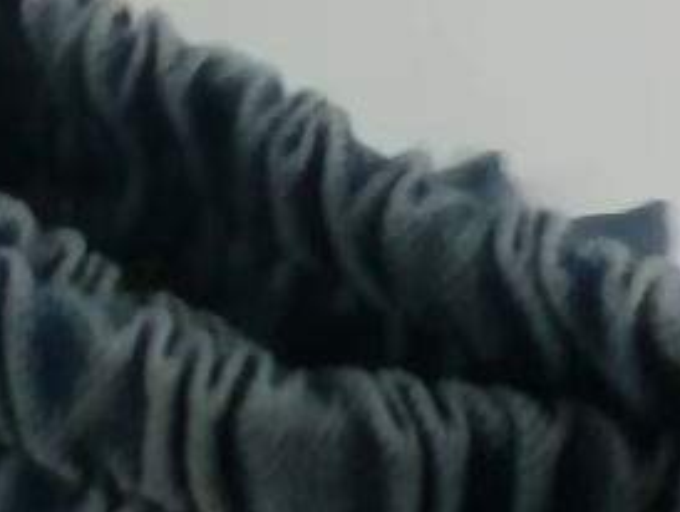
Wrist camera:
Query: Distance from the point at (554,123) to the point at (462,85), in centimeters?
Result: ~3.9 cm
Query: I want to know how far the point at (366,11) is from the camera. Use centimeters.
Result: ~51.0 cm
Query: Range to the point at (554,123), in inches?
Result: ~21.1 in
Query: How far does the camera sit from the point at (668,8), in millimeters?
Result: ~600 mm
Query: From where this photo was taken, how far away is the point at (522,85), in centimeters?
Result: ~53.6 cm
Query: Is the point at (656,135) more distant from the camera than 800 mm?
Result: no
